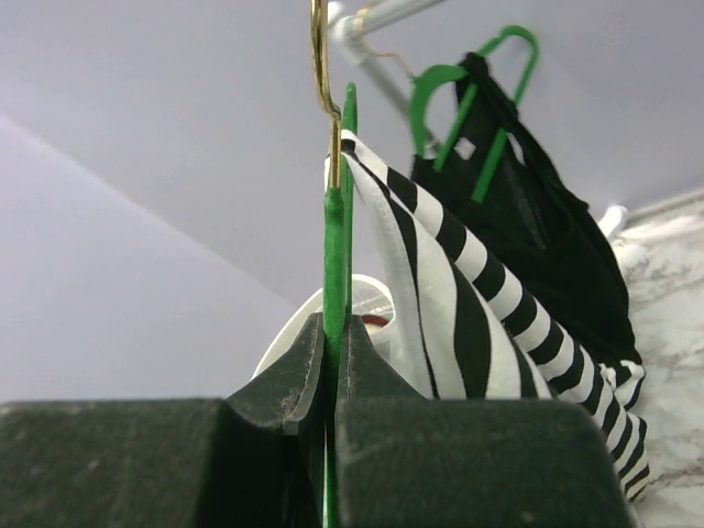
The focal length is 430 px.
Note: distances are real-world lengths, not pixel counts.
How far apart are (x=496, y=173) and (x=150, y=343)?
29.95 inches

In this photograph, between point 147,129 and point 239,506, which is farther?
point 147,129

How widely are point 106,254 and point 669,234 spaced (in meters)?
1.024

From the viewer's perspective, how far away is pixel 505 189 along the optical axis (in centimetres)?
50.1

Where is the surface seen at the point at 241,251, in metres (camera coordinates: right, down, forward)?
(-0.277, -0.037, 1.056)

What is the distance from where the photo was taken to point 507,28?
53.7 cm

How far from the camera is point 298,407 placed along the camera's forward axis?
0.239 ft

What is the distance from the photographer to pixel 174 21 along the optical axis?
62.3 cm

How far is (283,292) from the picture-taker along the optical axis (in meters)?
1.170

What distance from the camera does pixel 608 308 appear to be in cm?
53.8

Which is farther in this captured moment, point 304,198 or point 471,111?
point 304,198

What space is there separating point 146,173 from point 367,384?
3.099 ft

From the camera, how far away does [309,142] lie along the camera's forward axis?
2.484 feet

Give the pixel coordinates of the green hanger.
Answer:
(333, 242)

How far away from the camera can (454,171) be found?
1.491ft

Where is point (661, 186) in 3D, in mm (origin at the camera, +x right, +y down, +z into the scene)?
(492, -128, 684)

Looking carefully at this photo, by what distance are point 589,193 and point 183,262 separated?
33.62 inches

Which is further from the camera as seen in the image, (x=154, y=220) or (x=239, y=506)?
(x=154, y=220)
